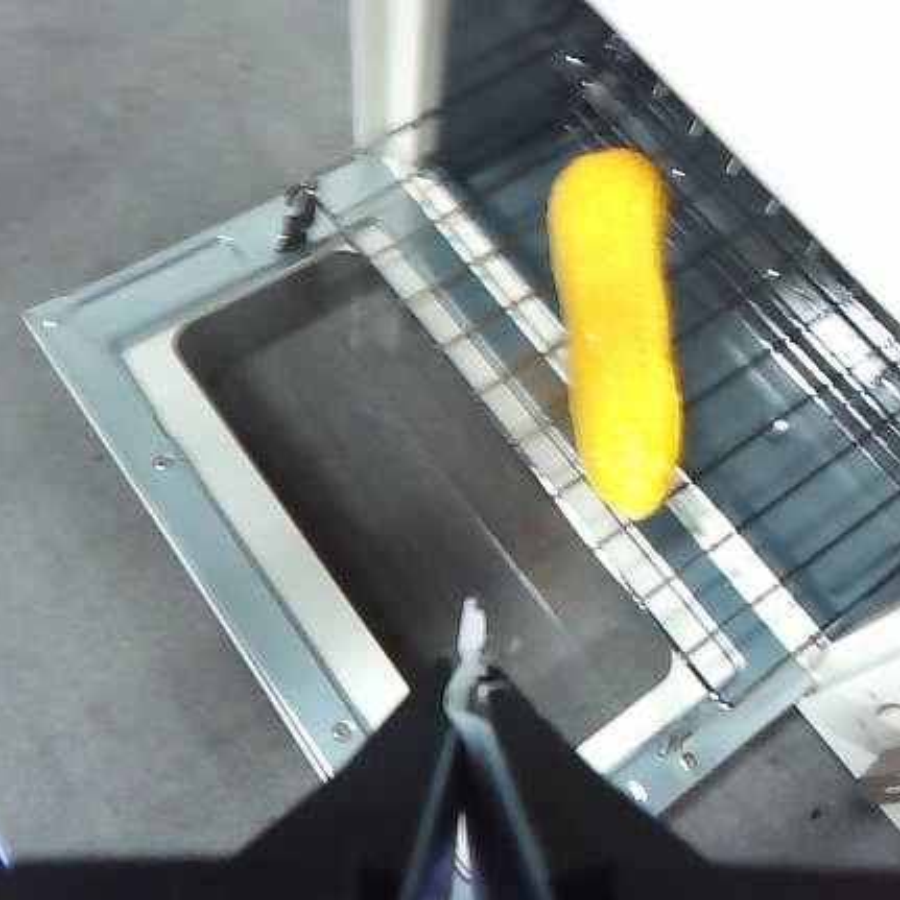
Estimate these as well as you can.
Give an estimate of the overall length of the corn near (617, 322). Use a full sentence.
Taking its longest dimension, the corn near (617, 322) measures about 128 millimetres.
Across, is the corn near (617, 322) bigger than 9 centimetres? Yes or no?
no
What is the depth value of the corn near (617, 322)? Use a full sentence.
Looking through the camera, the corn near (617, 322) is about 306 millimetres away.
